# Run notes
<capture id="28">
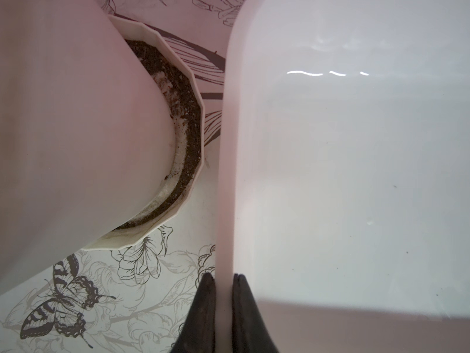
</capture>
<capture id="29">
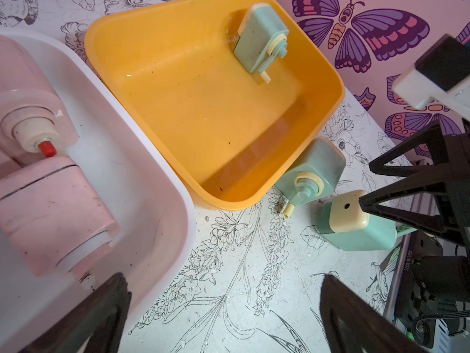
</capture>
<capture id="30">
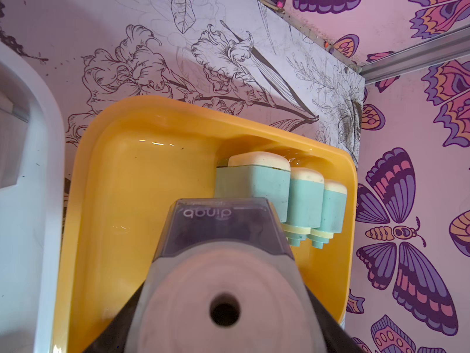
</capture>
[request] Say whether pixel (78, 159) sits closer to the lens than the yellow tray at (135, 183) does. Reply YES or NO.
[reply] YES
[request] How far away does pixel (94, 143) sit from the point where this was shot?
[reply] 120 millimeters
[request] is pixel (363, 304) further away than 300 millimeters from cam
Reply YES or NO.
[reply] YES
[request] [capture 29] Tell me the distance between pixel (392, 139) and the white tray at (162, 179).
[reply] 623 millimeters
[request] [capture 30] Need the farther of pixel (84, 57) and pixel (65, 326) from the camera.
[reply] pixel (84, 57)
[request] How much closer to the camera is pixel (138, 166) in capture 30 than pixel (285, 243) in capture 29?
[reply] 96 millimeters
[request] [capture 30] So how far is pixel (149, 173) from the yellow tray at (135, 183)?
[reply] 16 millimeters
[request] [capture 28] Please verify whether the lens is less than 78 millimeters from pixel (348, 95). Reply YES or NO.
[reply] NO
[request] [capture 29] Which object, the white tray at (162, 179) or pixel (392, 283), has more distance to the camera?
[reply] pixel (392, 283)
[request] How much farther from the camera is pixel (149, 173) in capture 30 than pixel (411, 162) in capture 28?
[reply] 49 millimeters
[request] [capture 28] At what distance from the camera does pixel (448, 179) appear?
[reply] 150 millimeters
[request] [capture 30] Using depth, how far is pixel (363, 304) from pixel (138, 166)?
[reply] 560 millimeters
